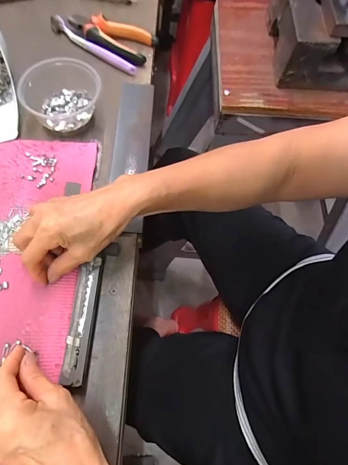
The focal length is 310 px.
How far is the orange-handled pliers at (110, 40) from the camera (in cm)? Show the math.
Edges: (68, 17), (146, 59)
Real span parallel to the image plane ≈ 14.5 cm
Apparent span = √((146 - 68)² + (59 - 17)²) = 89 px
Depth = focal length × real span / apparent span = 310 × 14.5 / 89 = 50.5 cm
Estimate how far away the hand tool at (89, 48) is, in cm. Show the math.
Edges: (50, 19), (134, 75)
Real span parallel to the image plane ≈ 16.3 cm
Apparent span = √((134 - 50)² + (75 - 19)²) = 101 px
Depth = focal length × real span / apparent span = 310 × 16.3 / 101 = 50.0 cm
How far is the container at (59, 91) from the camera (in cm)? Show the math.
Edges: (16, 90), (101, 90)
Real span parallel to the image plane ≈ 11.7 cm
Apparent span = 101 - 16 = 85 px
Depth = focal length × real span / apparent span = 310 × 11.7 / 85 = 42.7 cm
